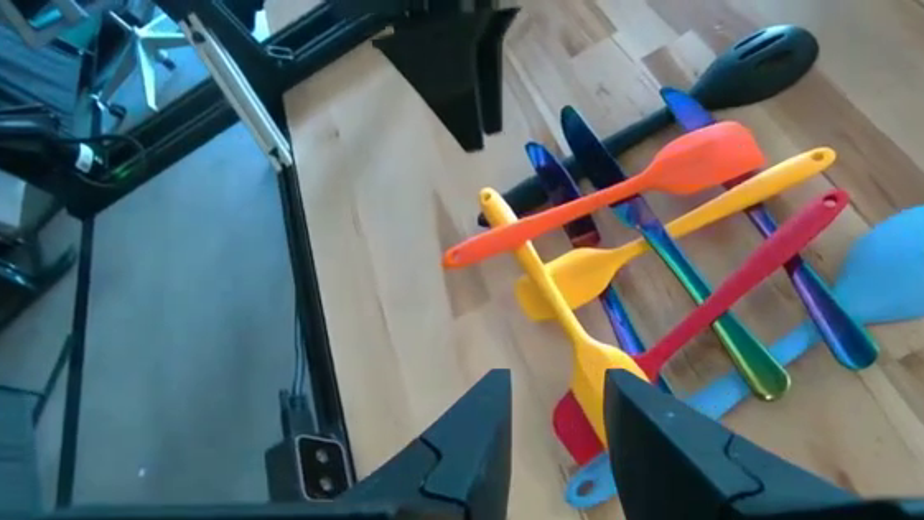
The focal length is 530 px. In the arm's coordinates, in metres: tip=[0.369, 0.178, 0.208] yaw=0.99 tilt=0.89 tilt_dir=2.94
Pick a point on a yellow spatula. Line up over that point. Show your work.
Yellow spatula: at (582, 270)
Spot straight below the gripper: (696, 487)
Gap right in the image ~ -0.049 m
Gap up in the image ~ 0.127 m
Image right, in the arm's axes = (cos(yaw), sin(yaw)) = (cos(0.99), sin(0.99)) = (0.549, 0.836)
Image up, in the arm's axes = (-sin(yaw), cos(yaw)) = (-0.836, 0.549)
Move = gap right * image right + gap up * image up = -0.049 * (0.549, 0.836) + 0.127 * (-0.836, 0.549) = (-0.133, 0.029) m
Goal = tip + move = (0.369, 0.178) + (-0.133, 0.029) = (0.236, 0.207) m
Length of the move = sqrt((-0.133)**2 + 0.029**2) = 0.136 m
Already lined up (within 0.02 m)? 0.136 >= 0.02, so no
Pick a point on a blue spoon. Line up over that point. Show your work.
Blue spoon: at (919, 262)
Spot straight below the gripper: (696, 487)
Gap right in the image ~ 0.131 m
Gap up in the image ~ 0.110 m
Image right, in the arm's axes = (cos(yaw), sin(yaw)) = (cos(0.99), sin(0.99)) = (0.549, 0.836)
Image up, in the arm's axes = (-sin(yaw), cos(yaw)) = (-0.836, 0.549)
Move = gap right * image right + gap up * image up = 0.131 * (0.549, 0.836) + 0.110 * (-0.836, 0.549) = (-0.020, 0.170) m
Goal = tip + move = (0.369, 0.178) + (-0.020, 0.170) = (0.349, 0.348) m
Length of the move = sqrt((-0.020)**2 + 0.170**2) = 0.171 m
Already lined up (within 0.02 m)? 0.171 >= 0.02, so no
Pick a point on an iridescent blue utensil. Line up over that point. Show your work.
Iridescent blue utensil: at (850, 343)
Spot straight below the gripper: (696, 487)
Gap right in the image ~ 0.087 m
Gap up in the image ~ 0.066 m
Image right, in the arm's axes = (cos(yaw), sin(yaw)) = (cos(0.99), sin(0.99)) = (0.549, 0.836)
Image up, in the arm's axes = (-sin(yaw), cos(yaw)) = (-0.836, 0.549)
Move = gap right * image right + gap up * image up = 0.087 * (0.549, 0.836) + 0.066 * (-0.836, 0.549) = (-0.007, 0.109) m
Goal = tip + move = (0.369, 0.178) + (-0.007, 0.109) = (0.362, 0.287) m
Length of the move = sqrt((-0.007)**2 + 0.109**2) = 0.109 m
Already lined up (within 0.02 m)? 0.109 >= 0.02, so no
